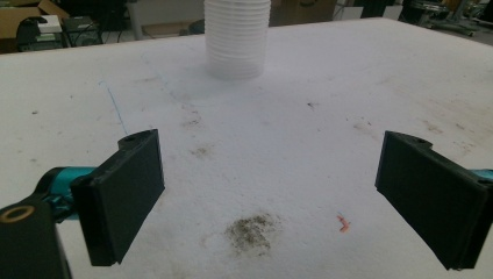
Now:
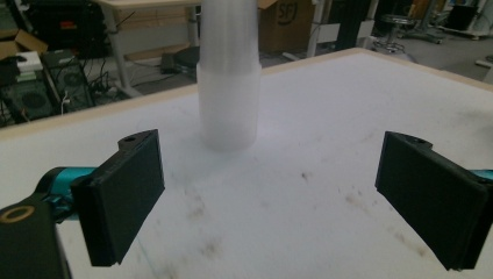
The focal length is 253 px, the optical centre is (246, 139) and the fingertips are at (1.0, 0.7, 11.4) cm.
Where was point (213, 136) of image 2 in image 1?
[218, 68]
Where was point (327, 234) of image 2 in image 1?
[329, 151]
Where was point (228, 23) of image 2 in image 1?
out of view
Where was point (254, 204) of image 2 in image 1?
[254, 121]
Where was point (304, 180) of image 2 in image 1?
[309, 108]
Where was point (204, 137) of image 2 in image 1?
[208, 68]
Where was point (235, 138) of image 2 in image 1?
[240, 71]
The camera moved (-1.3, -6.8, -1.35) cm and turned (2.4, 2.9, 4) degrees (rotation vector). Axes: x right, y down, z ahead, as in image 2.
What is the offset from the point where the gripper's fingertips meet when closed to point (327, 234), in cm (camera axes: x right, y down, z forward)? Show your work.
In image 1: (329, 151)
Lens distortion: small
With the camera's turn undone = (329, 151) rotated by (-2.4, -2.9, -4) degrees = (316, 156)
Parallax in y = 156 − 234 = -78 px
Pixels from centre = 156 − 139 = 17 px
Depth = (focal length × move down − pixels from centre × move ahead) / parallax = (253 × (-6.8) − 17 × (-1.35)) / (-78) = (-1720.4 − (-22.95)) / (-78) = -1697.45 / (-78) = 21.8 cm
Right of the camera = (x − centre x) × depth / focal length = (327 − 246) × 21.8 / 253 = 7.0 cm
Down from the camera = (y − centre y) × depth / focal length = (234 − 139) × 21.8 / 253 = 8.2 cm
Offset = (right, down, depth) − fingertips = (7.0, 8.2, 21.8) − (1.0, 0.7, 11.4) = (6.0, 7.5, 10.4) cm
Would the fingertips close on that exact spot? no
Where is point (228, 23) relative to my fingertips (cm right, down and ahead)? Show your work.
In image 1: out of view, so can't triangulate
Depth by eye ≈ 23.1 cm
Right of the camera = (x − centre x) × depth / focal length = (228 − 246) × 23.1 / 253 = -1.6 cm
Down from the camera = (y − centre y) × depth / focal length = (23 − 139) × 23.1 / 253 = -10.6 cm
Offset = (right, down, depth) − fingertips = (-1.6, -10.6, 23.1) − (1.0, 0.7, 11.4) = (-2.6, -11.3, 11.7) cm
Would the fingertips close on that exact spot? no
